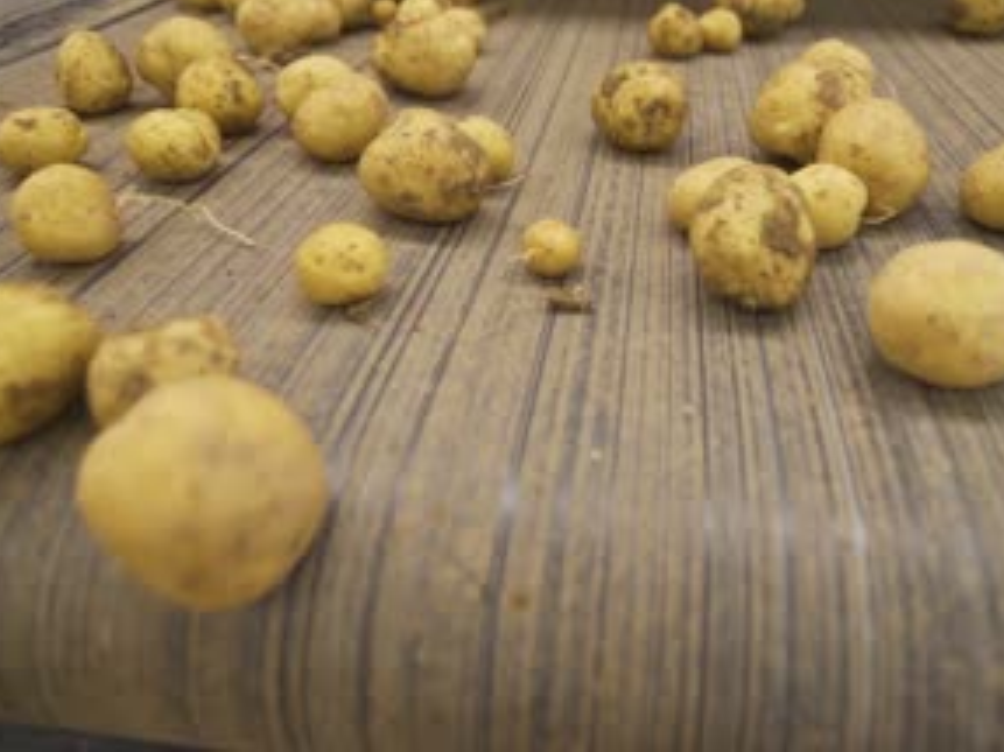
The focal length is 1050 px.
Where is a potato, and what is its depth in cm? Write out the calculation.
Position in the image: (204, 491)
Opposite edges: (78, 487), (327, 494)
Apparent size = √((327 - 78)² + (494 - 487)²) = 249 px
True size ≈ 7.3 cm
Distance = focal length · true size / apparent size = 1050 · 7.3 / 249 = 30.8 cm
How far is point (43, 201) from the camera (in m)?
0.466
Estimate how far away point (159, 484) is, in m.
0.302
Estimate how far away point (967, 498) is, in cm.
35.5
